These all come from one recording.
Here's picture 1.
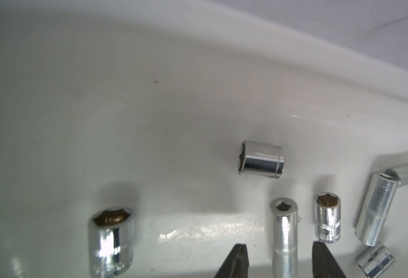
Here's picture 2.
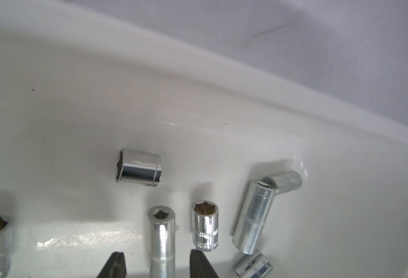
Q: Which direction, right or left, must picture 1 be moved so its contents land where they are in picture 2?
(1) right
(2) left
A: 2
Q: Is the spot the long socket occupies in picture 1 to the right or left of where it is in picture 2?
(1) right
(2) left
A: 1
